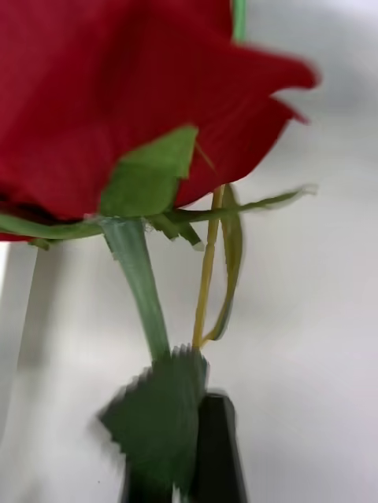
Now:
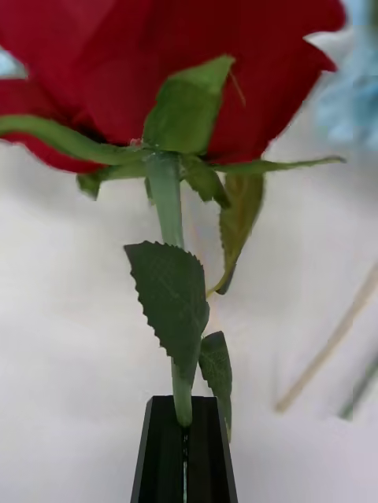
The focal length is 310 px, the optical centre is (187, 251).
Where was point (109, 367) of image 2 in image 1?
[254, 393]
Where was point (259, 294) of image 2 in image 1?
out of view
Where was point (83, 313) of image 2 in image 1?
[234, 334]
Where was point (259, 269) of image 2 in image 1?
out of view
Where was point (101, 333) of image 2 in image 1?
[250, 356]
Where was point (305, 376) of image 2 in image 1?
out of view
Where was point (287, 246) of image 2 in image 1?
out of view
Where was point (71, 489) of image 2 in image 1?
out of view
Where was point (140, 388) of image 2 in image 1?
[284, 420]
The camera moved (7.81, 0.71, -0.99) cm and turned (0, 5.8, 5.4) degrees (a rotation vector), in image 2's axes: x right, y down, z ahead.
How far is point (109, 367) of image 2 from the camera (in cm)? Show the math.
In image 1: (254, 393)
Lens distortion: small
Without the rotation = (254, 393) rotated by (0, -5.8, -5.4) degrees = (235, 385)
Parallax in x = 235 - 109 = 126 px
Pixels from centre = 235 - 187 = 48 px
Depth = (focal length * move right - pixels from centre * move ahead) / parallax = (310 * 7.81 - 48 * (-0.99)) / 126 = (2421.1 - (-47.52)) / 126 = 2468.62 / 126 = 19.6 cm
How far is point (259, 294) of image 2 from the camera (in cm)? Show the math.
In image 1: out of view, so can't triangulate
Estimated depth ~ 20.5 cm
